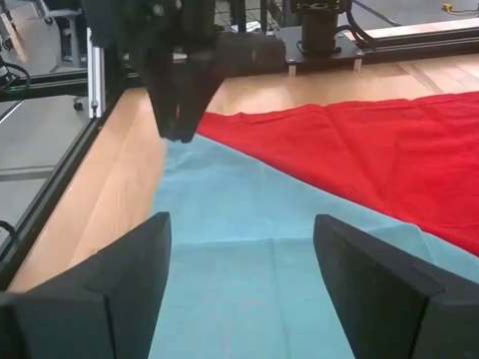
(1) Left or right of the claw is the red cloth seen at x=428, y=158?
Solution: Right
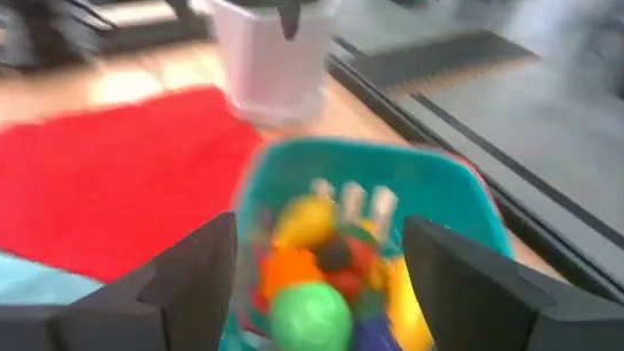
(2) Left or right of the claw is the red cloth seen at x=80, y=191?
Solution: Left
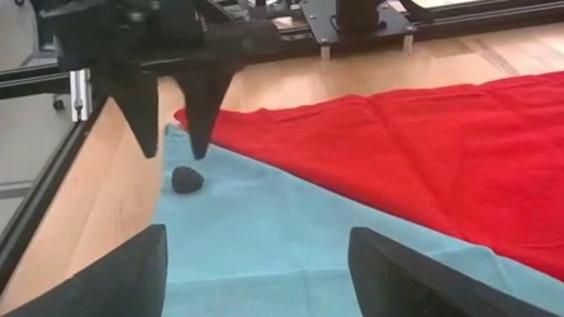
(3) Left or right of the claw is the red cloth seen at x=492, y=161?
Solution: Right
